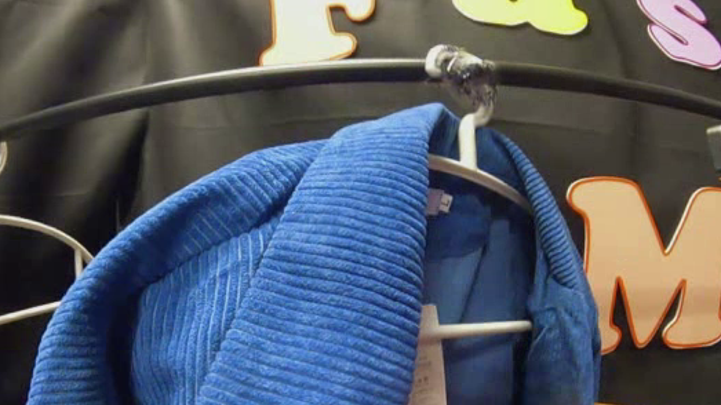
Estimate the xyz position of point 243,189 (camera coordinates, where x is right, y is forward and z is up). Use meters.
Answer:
(-0.037, 0.139, 0.006)

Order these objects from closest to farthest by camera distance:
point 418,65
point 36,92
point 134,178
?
point 418,65 < point 36,92 < point 134,178

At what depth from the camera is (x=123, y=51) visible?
0.714m

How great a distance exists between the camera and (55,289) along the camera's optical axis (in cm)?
51.9

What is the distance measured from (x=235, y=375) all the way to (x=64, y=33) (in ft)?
2.462

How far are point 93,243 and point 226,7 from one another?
577 mm

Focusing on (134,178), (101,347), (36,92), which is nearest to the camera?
(101,347)

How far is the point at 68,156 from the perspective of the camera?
22.05 inches

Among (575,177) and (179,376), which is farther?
(575,177)

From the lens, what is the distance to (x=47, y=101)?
0.519 m

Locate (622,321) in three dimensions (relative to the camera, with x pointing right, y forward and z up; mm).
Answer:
(385, 537, -167)

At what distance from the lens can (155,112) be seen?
0.751 m

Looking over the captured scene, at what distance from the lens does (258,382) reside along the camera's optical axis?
0.099 meters

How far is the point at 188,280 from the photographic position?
0.131 metres

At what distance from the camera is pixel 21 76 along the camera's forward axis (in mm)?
472

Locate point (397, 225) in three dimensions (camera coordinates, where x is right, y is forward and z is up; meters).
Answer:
(0.011, 0.128, -0.007)

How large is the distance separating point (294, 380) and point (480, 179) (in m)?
0.181

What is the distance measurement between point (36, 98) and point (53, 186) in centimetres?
15.6

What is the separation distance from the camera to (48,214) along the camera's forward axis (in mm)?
520

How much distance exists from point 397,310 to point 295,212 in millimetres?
44

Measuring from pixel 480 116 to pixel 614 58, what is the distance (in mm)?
559

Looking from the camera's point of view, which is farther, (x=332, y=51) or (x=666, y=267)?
(x=332, y=51)

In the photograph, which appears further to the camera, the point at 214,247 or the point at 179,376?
the point at 214,247
